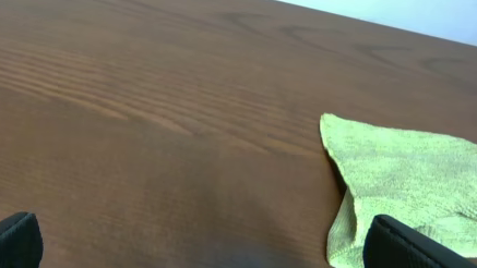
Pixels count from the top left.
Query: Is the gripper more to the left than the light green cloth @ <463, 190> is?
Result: yes
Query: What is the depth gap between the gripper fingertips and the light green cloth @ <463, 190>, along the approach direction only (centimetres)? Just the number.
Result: 19
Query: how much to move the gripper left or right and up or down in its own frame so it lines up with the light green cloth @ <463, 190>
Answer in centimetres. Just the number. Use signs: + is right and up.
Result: [24, -14]
